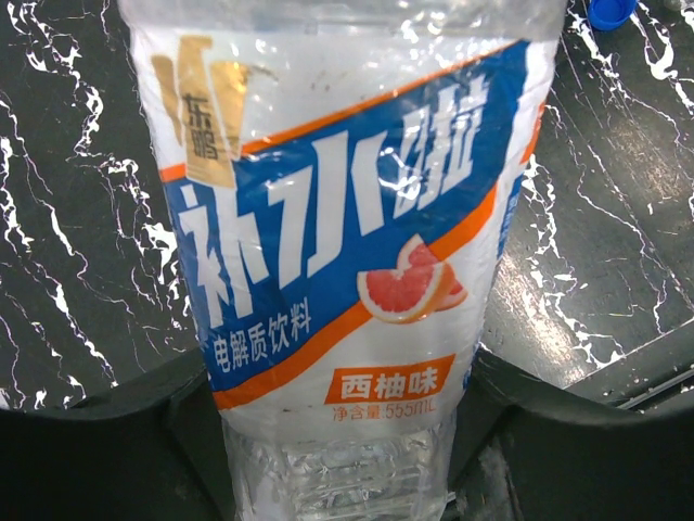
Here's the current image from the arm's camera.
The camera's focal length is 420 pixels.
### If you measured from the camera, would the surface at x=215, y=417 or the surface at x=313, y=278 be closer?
the surface at x=313, y=278

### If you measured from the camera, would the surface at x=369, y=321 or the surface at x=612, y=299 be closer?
the surface at x=369, y=321

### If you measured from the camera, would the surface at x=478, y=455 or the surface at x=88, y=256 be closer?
the surface at x=478, y=455

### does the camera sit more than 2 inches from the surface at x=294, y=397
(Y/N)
Y

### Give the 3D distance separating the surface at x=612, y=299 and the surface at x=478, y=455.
12.3 inches

